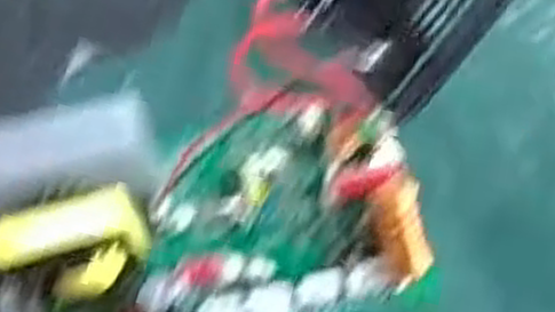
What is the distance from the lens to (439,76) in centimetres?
37.7

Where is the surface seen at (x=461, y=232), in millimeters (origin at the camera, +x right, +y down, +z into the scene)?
(79, 33, 385)

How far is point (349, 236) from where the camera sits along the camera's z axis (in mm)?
378

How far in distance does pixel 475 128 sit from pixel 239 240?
4.59 inches

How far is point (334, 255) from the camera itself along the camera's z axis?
37.7 centimetres

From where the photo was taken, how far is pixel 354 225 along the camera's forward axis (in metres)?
0.38

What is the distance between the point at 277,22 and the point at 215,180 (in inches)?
2.86

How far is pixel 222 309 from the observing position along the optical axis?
35.6cm

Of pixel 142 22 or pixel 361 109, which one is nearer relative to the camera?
pixel 361 109

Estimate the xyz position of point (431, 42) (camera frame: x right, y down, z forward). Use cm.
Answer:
(6.5, -4.7, 37.4)

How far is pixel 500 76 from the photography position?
41.0 cm

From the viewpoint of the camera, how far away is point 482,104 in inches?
16.01

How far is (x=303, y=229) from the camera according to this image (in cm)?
38.5

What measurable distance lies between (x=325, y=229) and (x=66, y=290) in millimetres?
104

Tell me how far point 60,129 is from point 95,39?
0.09 metres

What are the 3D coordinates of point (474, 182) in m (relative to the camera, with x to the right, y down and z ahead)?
(0.086, 0.012, 0.393)

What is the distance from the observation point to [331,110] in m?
0.40

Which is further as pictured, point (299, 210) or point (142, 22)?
point (142, 22)

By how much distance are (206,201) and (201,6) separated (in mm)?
106
